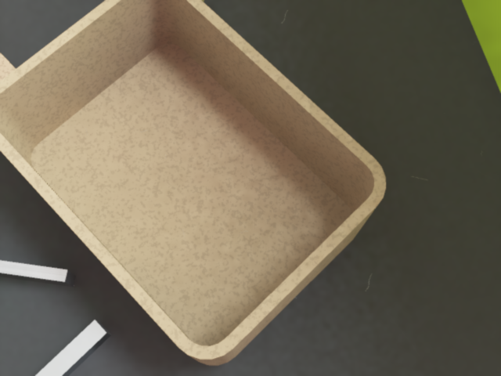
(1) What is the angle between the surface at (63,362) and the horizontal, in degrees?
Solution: ~0 degrees
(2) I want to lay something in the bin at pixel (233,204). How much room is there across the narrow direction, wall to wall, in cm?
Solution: ~15.4 centimetres
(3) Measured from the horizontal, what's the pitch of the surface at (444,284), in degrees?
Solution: ~0 degrees
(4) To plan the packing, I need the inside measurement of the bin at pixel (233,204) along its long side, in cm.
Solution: ~21.8 centimetres
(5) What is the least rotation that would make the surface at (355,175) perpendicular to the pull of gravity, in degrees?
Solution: ~90 degrees
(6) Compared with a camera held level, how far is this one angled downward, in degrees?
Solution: ~72 degrees
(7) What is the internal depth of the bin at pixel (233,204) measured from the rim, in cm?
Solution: ~8.4 centimetres
